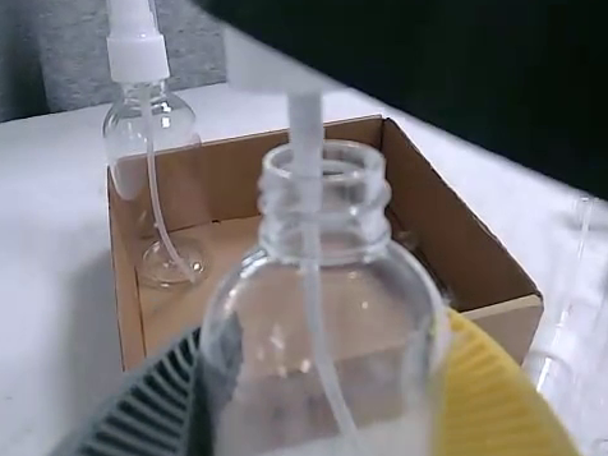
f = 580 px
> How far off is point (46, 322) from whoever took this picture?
approximately 28.8 centimetres
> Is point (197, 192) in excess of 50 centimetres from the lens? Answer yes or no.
no
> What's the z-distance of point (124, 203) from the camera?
approximately 28.8 centimetres
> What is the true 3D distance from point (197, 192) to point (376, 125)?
approximately 11.4 centimetres
